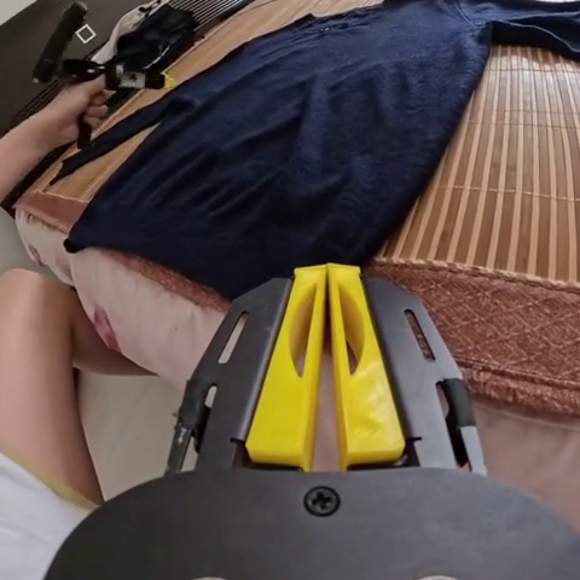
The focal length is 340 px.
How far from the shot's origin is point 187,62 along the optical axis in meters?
0.959

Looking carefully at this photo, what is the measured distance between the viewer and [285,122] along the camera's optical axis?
1.279 ft

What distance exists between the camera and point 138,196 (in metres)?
0.456

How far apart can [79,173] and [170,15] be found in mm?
819

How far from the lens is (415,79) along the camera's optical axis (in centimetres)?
32.2

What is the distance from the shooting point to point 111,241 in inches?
16.44

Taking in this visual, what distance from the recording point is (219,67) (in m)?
0.715

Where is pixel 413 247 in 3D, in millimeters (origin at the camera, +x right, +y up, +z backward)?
(83, 28, -218)

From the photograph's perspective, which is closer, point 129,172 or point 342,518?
point 342,518

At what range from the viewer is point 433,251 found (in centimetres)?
20.8

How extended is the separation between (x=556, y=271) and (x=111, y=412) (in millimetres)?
1419

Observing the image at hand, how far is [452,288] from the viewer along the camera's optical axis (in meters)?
0.187

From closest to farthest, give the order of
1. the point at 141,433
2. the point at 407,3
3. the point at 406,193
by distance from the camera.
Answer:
the point at 406,193
the point at 407,3
the point at 141,433

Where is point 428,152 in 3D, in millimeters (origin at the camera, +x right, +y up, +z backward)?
(115, 112, -251)

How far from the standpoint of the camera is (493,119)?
0.795 ft

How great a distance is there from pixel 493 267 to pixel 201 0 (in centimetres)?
230.6

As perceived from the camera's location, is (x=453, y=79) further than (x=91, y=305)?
No

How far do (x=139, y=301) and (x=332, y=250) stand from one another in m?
0.250

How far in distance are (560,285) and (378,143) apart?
20.5 centimetres

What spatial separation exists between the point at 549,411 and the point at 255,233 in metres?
0.256

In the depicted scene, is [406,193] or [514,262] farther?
[406,193]

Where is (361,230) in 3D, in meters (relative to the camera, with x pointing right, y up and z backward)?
(0.052, 0.043, -0.240)

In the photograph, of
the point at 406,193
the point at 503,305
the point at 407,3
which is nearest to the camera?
the point at 503,305
